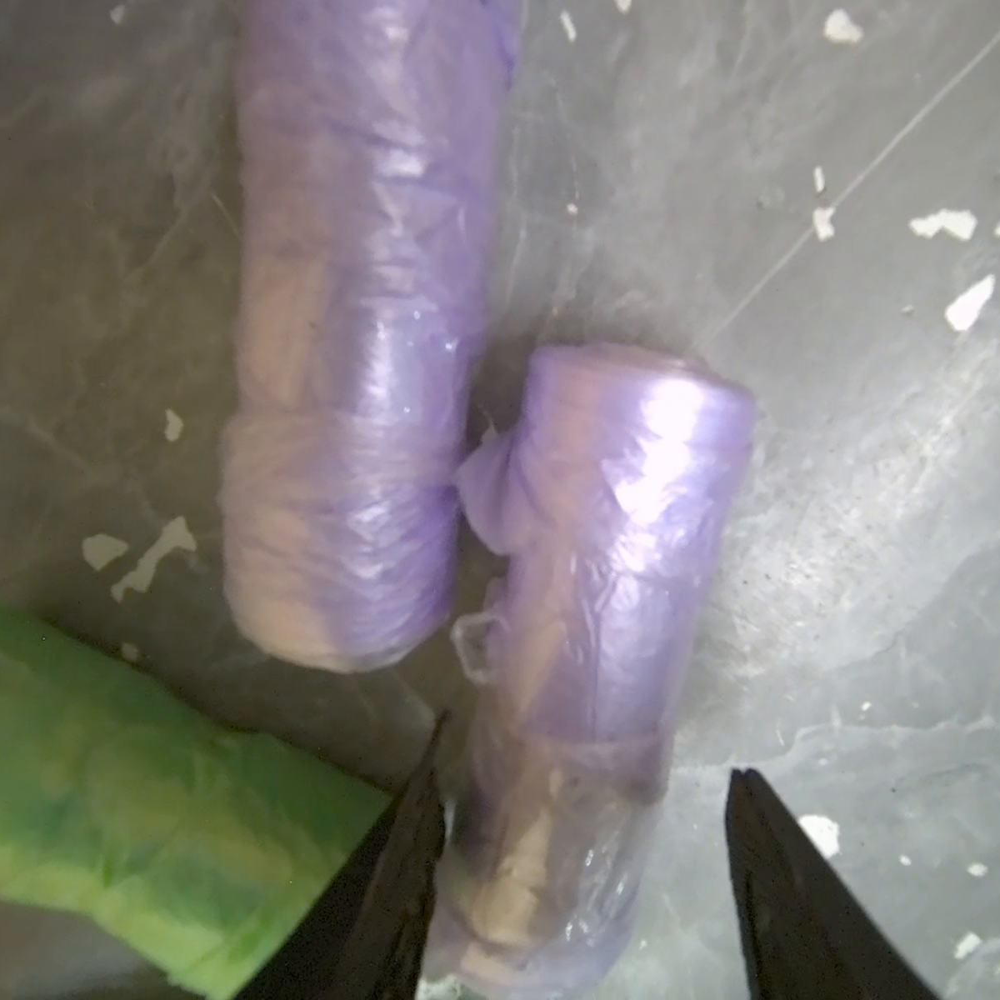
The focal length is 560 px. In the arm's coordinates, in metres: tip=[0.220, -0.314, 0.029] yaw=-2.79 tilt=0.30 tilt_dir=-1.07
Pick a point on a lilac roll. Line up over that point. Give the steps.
Lilac roll: pixel (368, 81)
Spot straight below the gripper: (577, 799)
Offset right in the picture ~ -0.025 m
Offset up in the picture ~ 0.100 m
Picture right, in the arm's axes = (cos(yaw), sin(yaw)) = (cos(-2.79), sin(-2.79)) = (-0.939, -0.344)
Picture up, in the arm's axes = (-sin(yaw), cos(yaw)) = (0.344, -0.939)
Move = offset right * picture right + offset up * picture up = -0.025 * (-0.939, -0.344) + 0.100 * (0.344, -0.939) = (0.058, -0.085) m
Goal = tip + move = (0.220, -0.314) + (0.058, -0.085) = (0.278, -0.399) m
Length of the move = sqrt(0.058**2 + (-0.085)**2) = 0.103 m
Lined up before moving (within 0.02 m)? 0.103 >= 0.02, so no
